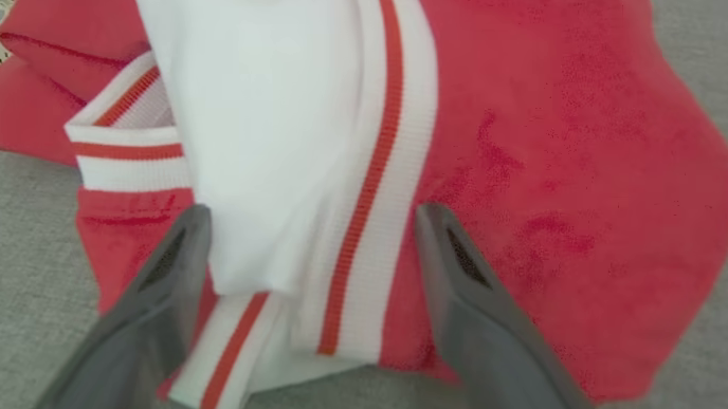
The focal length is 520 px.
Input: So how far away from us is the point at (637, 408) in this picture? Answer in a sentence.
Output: Measured from the camera, the point at (637, 408) is 9.7 centimeters away.
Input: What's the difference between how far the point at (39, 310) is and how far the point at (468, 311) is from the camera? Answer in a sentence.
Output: From the camera, the point at (39, 310) is more distant than the point at (468, 311) by 3.1 centimeters.
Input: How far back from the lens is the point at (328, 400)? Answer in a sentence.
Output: Relative to the camera, the point at (328, 400) sits at a depth of 9.7 centimeters.
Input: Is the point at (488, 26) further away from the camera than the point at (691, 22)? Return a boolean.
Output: False
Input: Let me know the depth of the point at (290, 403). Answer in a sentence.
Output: The range from the camera to the point at (290, 403) is 9.6 centimeters.
